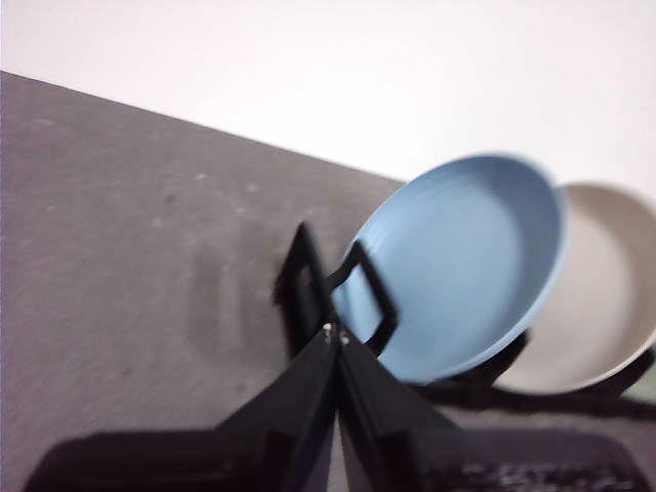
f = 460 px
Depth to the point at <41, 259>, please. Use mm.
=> 348 millimeters
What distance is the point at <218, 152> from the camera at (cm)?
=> 66.9 centimeters
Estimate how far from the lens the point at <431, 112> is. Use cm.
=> 81.5 centimeters
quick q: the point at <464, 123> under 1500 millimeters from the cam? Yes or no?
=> yes
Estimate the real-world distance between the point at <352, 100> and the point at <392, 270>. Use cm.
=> 44.0 centimeters
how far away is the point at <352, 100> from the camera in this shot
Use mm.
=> 774 millimeters
